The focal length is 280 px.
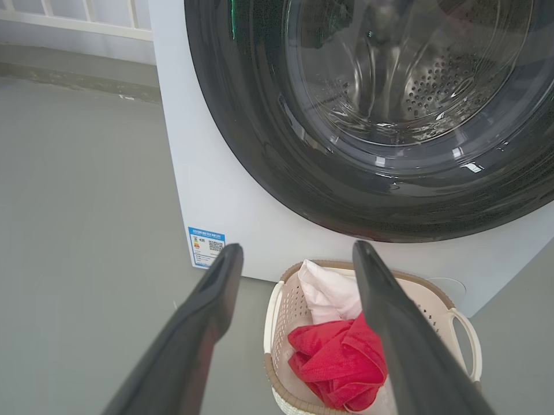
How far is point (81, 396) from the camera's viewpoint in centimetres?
40.8

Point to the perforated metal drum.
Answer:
(434,87)

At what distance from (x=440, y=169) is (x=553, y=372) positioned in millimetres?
580

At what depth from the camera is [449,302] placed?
450 millimetres

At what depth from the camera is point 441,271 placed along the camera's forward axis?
0.457m

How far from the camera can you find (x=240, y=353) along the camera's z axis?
478 mm

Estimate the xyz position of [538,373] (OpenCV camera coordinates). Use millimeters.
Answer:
(551, 351, 496)

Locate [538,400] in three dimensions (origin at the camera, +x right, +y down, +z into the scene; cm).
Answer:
(51.4, 38.3, 45.6)

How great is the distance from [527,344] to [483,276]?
1.026 ft

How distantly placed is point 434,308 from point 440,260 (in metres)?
0.094

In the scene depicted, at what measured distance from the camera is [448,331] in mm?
428

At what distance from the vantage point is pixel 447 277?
460 millimetres

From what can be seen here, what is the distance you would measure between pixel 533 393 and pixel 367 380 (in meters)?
0.419

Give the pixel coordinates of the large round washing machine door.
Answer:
(515, 189)

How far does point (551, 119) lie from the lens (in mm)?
287

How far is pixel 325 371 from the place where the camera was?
37.9cm
